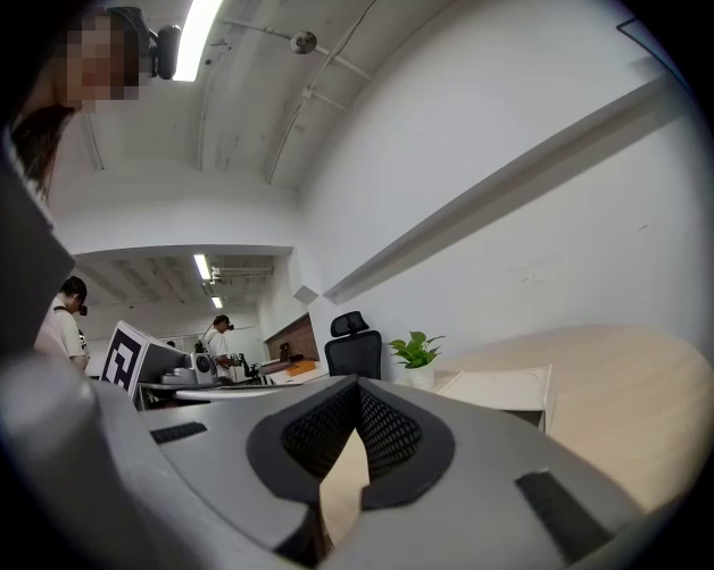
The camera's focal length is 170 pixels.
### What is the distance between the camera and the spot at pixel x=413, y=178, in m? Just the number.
0.893

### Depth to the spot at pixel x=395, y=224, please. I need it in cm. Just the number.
102.1

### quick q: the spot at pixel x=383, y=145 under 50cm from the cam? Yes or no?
No.

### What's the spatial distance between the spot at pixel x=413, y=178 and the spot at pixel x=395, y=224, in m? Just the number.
0.296

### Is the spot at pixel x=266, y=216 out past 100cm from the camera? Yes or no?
Yes.

